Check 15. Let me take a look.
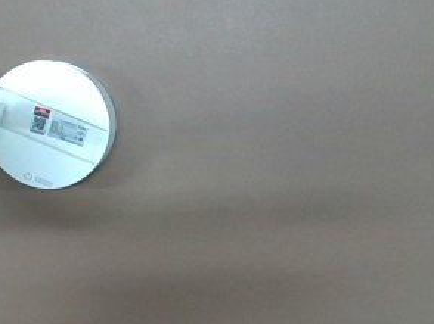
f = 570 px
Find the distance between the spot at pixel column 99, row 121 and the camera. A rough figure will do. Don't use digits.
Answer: five hundred fourteen millimetres
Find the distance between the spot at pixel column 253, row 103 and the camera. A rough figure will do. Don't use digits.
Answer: five hundred forty-six millimetres
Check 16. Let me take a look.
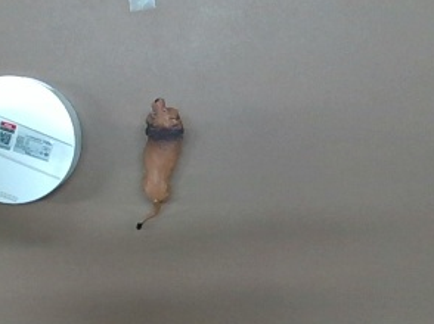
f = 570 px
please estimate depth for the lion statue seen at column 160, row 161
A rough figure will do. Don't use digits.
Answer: five hundred millimetres
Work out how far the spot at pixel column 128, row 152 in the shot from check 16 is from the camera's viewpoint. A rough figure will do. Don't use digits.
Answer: five hundred forty-nine millimetres
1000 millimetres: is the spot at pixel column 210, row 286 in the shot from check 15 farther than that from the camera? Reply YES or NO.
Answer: NO
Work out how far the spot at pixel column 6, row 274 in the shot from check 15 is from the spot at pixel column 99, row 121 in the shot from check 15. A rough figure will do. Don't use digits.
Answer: one hundred ninety-three millimetres
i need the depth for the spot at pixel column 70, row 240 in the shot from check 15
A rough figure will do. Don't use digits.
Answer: five hundred sixty millimetres
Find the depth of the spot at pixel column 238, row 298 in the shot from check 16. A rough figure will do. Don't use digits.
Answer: five hundred seventy-one millimetres
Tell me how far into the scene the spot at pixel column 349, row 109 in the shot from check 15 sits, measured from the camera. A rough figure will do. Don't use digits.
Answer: five hundred forty-nine millimetres
